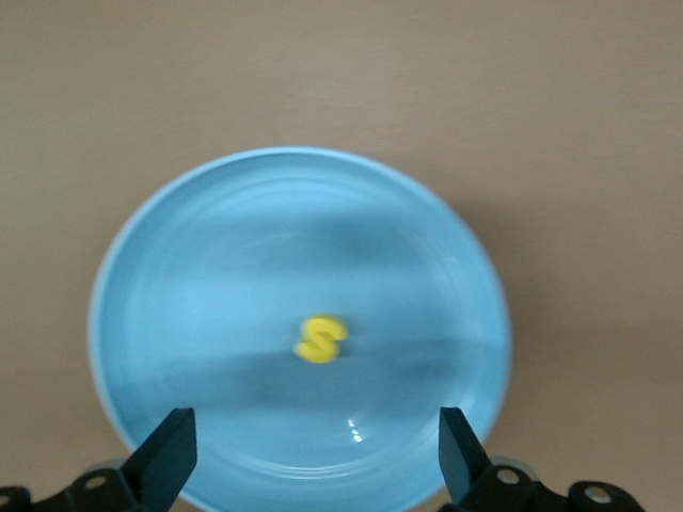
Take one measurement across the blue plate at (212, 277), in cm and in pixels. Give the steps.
Real size ≈ 19.5 cm
Opposite edges: (89, 329), (509, 329)
Apparent size = 509 - 89 = 420 px
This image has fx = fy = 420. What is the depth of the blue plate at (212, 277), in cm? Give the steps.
Depth = focal length * real size / apparent size = 420 * 19.5 / 420 = 19.5 cm
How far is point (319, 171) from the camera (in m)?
0.186
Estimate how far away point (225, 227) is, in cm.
19.9
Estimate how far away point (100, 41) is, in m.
0.190
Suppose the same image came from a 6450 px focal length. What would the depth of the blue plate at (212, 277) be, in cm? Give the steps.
Depth = focal length * real size / apparent size = 6450 * 19.5 / 420 = 299.5 cm
